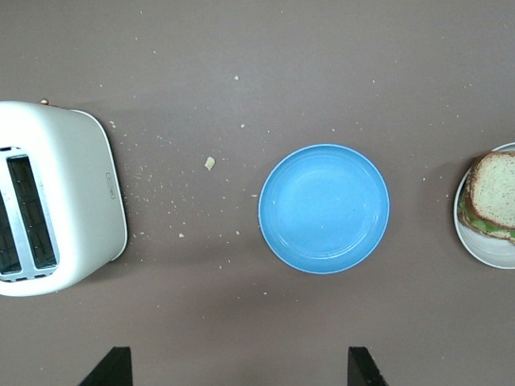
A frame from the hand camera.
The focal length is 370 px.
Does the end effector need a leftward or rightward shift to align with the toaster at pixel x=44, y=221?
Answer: Left
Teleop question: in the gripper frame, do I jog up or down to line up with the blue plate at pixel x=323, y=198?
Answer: Up
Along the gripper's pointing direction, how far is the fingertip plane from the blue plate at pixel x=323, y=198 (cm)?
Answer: ~41.0cm
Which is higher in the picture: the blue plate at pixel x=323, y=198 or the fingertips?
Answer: The blue plate at pixel x=323, y=198
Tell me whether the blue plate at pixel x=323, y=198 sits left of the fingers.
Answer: No
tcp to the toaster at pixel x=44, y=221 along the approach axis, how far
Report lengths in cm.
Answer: ~26.2cm
